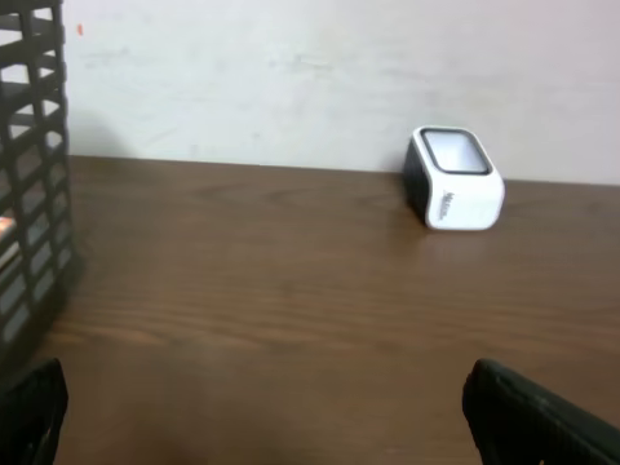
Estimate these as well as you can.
Q: What's the grasp width for the scanner?
A: 0.120m
B: 0.081m
C: 0.176m
D: 0.258m
A: A
